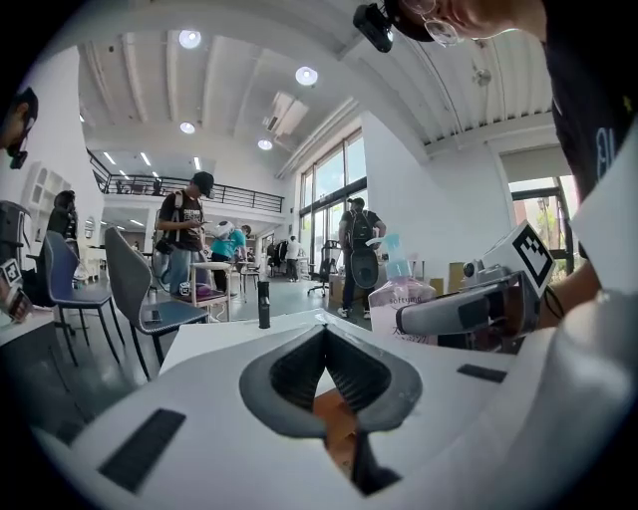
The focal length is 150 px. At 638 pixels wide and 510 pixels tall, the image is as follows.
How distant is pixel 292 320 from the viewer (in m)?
0.579

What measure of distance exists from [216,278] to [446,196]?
13.313 ft

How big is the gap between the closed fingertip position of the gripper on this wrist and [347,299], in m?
1.960

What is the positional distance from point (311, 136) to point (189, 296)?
17.003 feet

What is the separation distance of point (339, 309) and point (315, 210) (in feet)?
12.121

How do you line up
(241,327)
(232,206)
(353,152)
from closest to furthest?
(241,327), (353,152), (232,206)

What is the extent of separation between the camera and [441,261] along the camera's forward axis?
1.836 m

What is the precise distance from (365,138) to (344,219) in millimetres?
2662

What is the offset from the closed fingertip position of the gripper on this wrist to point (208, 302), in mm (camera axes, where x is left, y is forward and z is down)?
(844, 826, 327)

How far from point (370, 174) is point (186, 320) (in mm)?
3464

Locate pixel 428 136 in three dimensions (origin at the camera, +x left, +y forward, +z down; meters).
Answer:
(-1.617, 1.658, -1.738)

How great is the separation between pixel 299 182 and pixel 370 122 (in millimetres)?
3539

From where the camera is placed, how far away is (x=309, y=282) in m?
4.732

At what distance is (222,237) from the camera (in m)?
2.318

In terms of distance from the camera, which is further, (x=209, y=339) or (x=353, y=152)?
(x=353, y=152)

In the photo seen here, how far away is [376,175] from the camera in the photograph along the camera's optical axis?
2758 millimetres

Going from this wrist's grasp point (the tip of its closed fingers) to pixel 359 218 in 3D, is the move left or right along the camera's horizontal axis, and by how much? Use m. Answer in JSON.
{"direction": "right", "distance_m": 0.425}

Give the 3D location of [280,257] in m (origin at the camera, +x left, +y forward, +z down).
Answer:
(1.473, 5.337, 0.221)

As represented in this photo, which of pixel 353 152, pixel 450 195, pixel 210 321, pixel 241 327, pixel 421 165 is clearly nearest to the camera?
pixel 241 327

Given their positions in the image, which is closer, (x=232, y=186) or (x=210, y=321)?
(x=210, y=321)

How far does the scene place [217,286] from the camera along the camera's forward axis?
2479 millimetres

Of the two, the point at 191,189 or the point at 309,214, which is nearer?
the point at 191,189

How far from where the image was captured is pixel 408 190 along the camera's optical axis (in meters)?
2.240

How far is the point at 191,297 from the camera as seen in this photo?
2.681ft

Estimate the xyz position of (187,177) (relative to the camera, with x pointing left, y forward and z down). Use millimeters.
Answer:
(5601, 4708, -3101)

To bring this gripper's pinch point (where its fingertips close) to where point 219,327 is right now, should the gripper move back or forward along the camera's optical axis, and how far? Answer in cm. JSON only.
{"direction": "forward", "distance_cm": 32.7}

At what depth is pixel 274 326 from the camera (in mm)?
518
